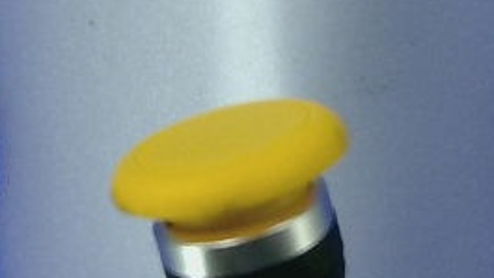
lens-to-yellow button distance ... 0.138 metres
grip width for the yellow button ... 0.040 metres
